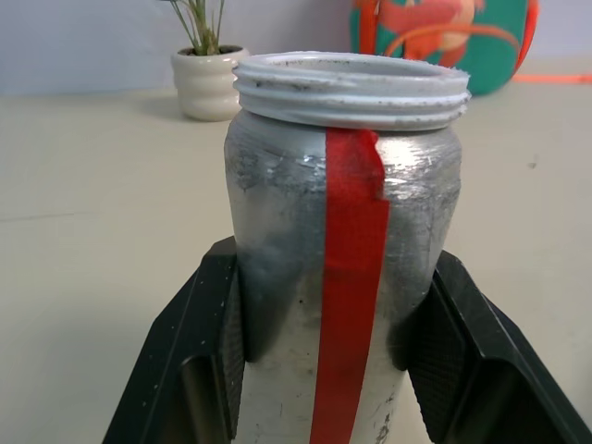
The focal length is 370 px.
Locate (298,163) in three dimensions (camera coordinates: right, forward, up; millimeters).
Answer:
(1, 58, 9)

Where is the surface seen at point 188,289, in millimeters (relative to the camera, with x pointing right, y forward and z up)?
(-20, 68, -13)

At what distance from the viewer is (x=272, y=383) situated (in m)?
0.077

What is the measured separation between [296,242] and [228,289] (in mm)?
17

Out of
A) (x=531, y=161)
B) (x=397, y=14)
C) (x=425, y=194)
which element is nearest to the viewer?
(x=425, y=194)

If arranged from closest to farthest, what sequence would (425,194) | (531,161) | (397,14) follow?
(425,194) → (531,161) → (397,14)

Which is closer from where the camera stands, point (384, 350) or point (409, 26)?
point (384, 350)

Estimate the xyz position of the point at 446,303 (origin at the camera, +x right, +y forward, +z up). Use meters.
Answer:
(0.028, 0.065, -0.015)

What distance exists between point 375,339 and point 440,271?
0.019m

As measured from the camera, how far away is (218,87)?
16.30 inches

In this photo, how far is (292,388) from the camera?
0.075 meters

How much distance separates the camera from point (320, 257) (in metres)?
0.060

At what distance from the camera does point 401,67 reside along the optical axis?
0.074 metres

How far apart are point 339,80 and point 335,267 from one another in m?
0.030

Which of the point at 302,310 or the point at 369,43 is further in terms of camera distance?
the point at 369,43

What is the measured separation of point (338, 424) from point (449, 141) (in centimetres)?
6.2

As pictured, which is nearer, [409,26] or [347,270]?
[347,270]

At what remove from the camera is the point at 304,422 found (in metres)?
0.078

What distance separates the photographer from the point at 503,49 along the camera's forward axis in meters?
0.461

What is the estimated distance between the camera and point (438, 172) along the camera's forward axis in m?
0.060

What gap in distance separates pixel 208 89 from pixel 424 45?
269 millimetres

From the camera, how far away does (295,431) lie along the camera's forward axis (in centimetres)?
8.0
